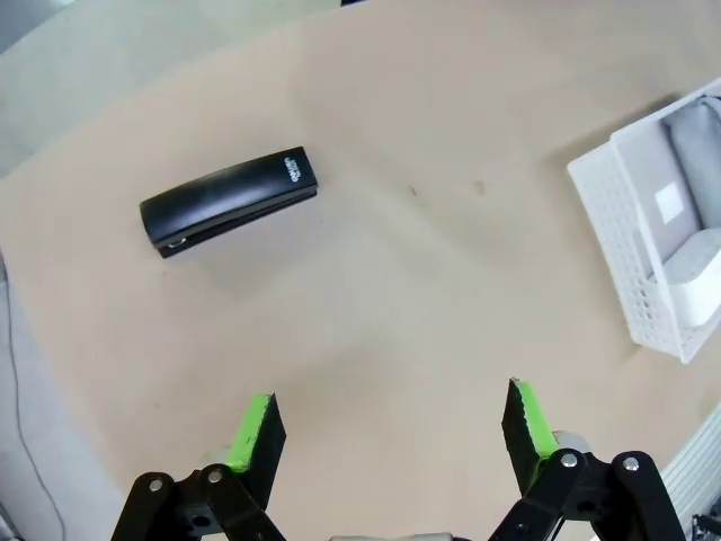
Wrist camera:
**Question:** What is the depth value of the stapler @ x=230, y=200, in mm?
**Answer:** 235

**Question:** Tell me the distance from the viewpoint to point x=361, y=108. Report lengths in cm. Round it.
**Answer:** 30

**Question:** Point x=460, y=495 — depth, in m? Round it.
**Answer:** 0.31

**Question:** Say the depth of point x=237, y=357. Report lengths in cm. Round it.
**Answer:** 28

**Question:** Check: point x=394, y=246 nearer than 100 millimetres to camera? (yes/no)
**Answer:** no

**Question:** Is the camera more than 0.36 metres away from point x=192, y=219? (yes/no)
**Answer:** no

